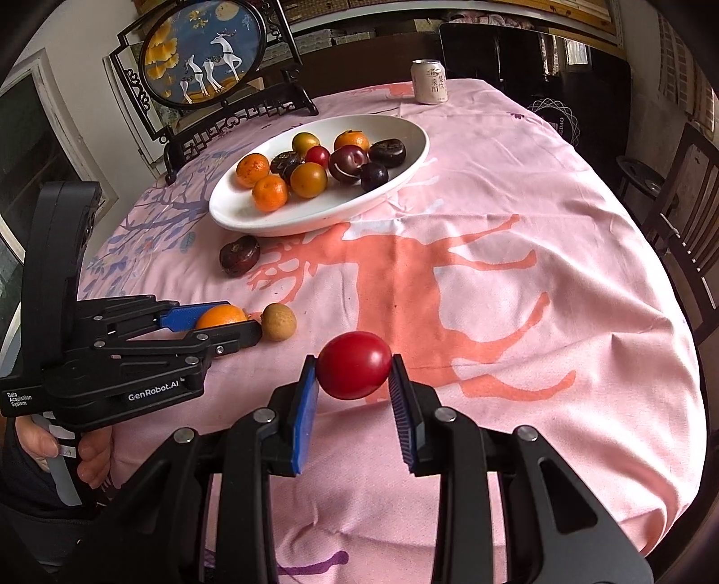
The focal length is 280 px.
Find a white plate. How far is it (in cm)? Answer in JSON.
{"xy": [233, 210], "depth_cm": 28.1}
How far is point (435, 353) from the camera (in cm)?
15.2
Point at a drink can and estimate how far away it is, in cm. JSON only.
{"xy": [428, 72], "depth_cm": 36.6}
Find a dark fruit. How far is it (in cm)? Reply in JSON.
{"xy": [345, 161], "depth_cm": 24.3}
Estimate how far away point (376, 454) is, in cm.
11.9
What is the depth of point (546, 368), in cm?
11.2
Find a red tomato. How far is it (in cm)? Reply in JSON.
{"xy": [355, 361], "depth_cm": 10.5}
